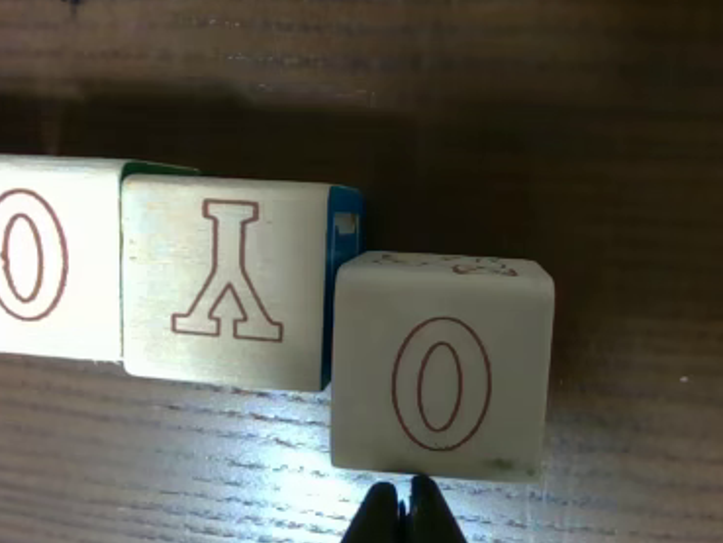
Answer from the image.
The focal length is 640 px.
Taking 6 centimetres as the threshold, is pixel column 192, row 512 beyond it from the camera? Yes.
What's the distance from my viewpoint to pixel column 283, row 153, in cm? Somewhere near 11.7 centimetres.
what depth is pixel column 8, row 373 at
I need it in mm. It's roughly 131 millimetres from the lens.
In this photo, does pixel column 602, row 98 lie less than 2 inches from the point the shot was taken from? No.
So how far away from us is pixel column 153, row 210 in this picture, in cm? Roughly 9.0 centimetres.
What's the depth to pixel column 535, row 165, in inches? About 4.3 inches.
